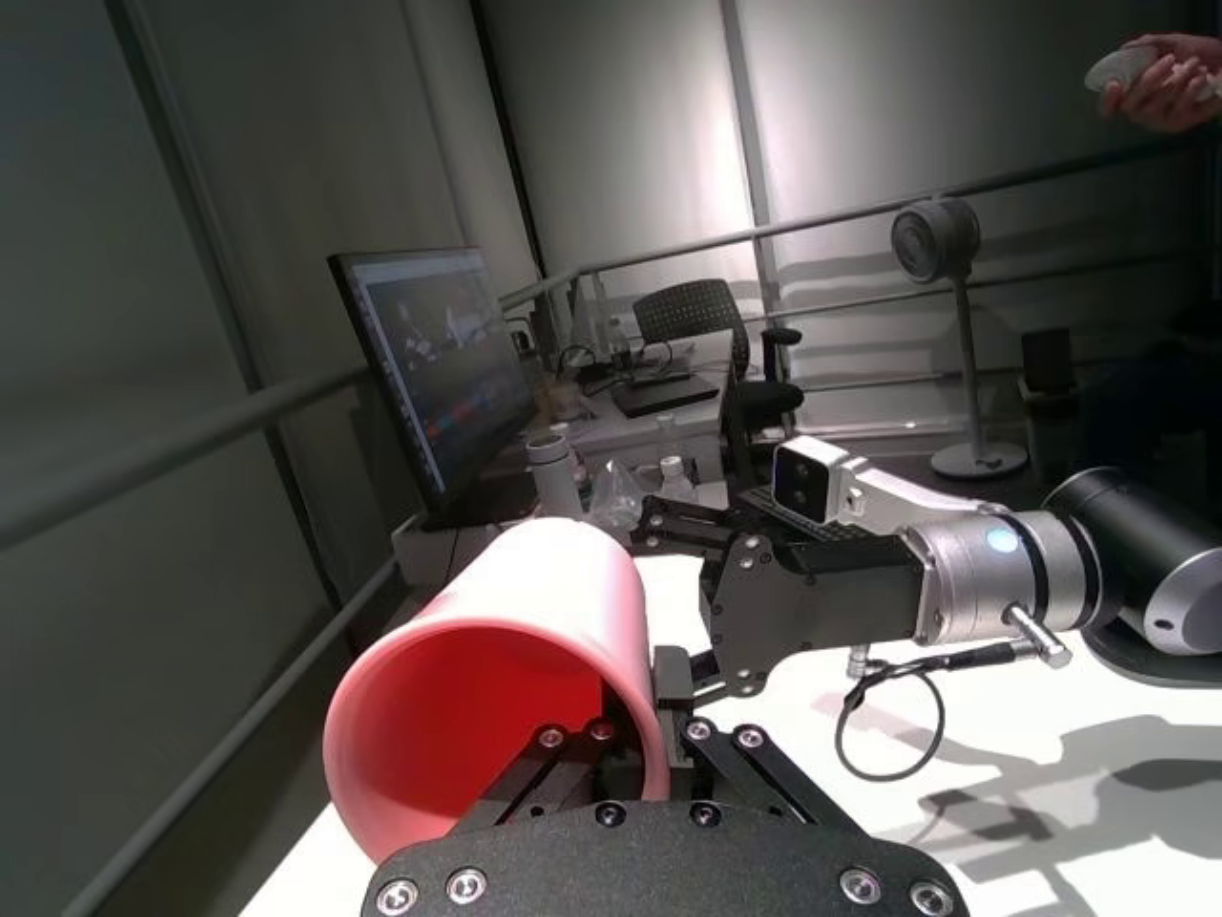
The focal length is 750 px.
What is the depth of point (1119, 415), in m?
1.774
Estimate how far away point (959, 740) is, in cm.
45.6
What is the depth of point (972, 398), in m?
2.741
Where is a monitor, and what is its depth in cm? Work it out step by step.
Location: (430, 373)
Opposite edges: (402, 252), (485, 463)
Size in pixels = sqrt((485 - 402)^2 + (463 - 252)^2) = 227 px
Actual size ≈ 37.0 cm
Distance = focal length * actual size / size in pixels = 750 * 37.0 / 227 = 122.2 cm
